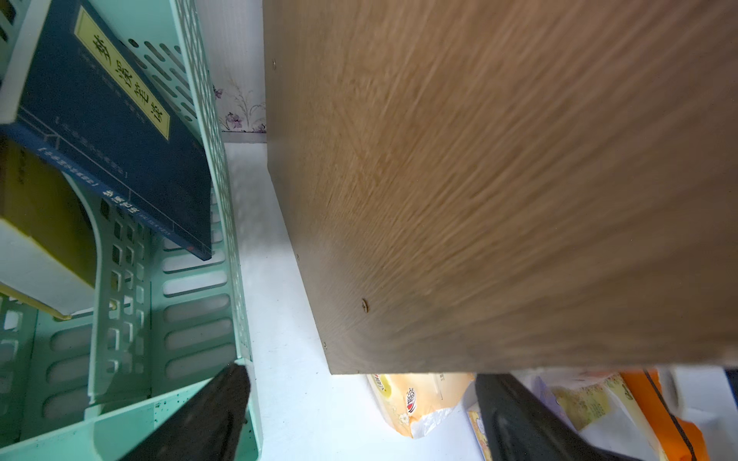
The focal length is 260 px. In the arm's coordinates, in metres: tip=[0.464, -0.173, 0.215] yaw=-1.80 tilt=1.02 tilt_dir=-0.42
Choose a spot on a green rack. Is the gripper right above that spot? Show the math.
Green rack: at (98, 373)
Where the gripper would land: (305, 380)
Gap right in the picture ~ -0.138 m
Gap up in the picture ~ 0.003 m
Picture right, in the arm's axes = (cos(yaw), sin(yaw)) = (cos(-1.80), sin(-1.80)) = (-0.227, -0.974)
Picture up, in the arm's axes = (-sin(yaw), cos(yaw)) = (0.974, -0.227)
Move = gap right * picture right + gap up * picture up = -0.138 * (-0.227, -0.974) + 0.003 * (0.974, -0.227) = (0.034, 0.134) m
Goal = tip + move = (0.464, -0.173) + (0.034, 0.134) = (0.498, -0.039) m
Length of the move = sqrt(0.034**2 + 0.134**2) = 0.138 m
Lined up (within 0.02 m)? 0.138 >= 0.02, so no
